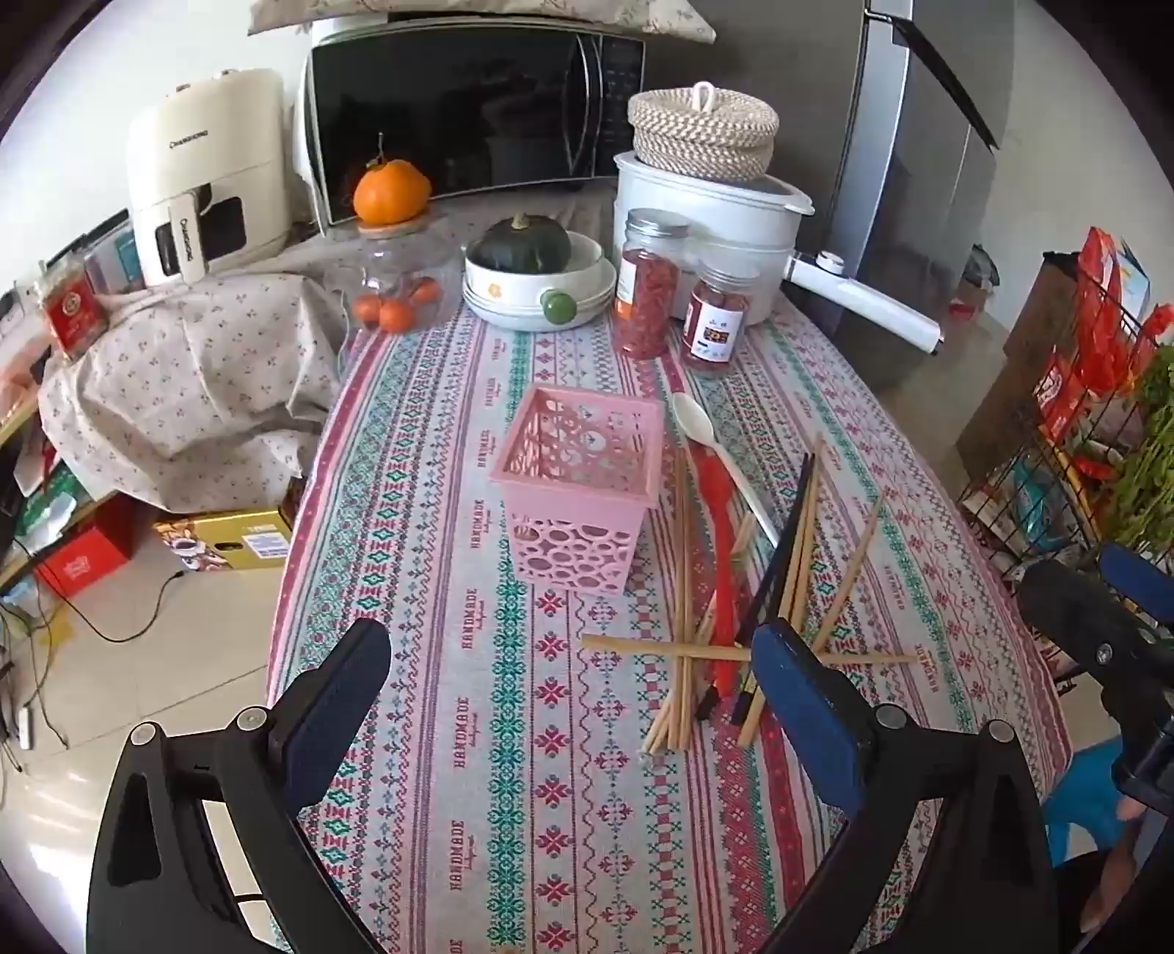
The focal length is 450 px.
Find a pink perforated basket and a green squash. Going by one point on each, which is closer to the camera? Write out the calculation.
Pink perforated basket: pixel (593, 518), depth ≈ 21.5 cm
Green squash: pixel (523, 243), depth ≈ 40.5 cm
Comparison: 21.5 < 40.5
Closer: pink perforated basket
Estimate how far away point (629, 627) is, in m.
0.260
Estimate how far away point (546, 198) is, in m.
0.565
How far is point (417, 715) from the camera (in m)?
0.216
